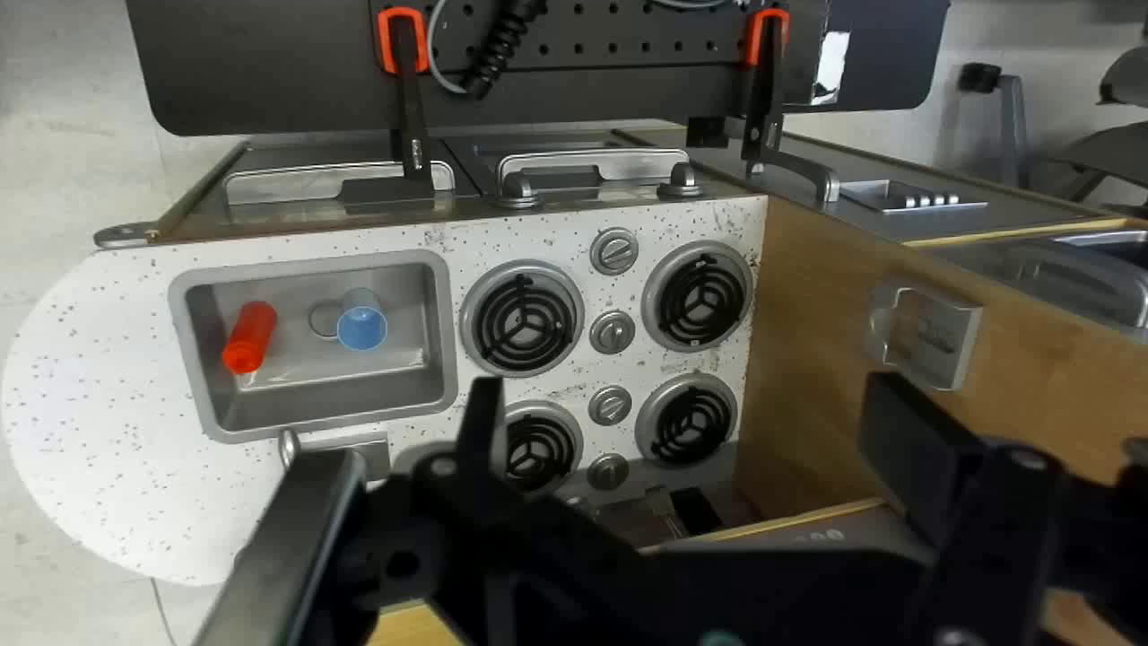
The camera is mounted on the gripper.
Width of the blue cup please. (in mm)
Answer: 45 millimeters
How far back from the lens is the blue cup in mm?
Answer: 639 millimeters
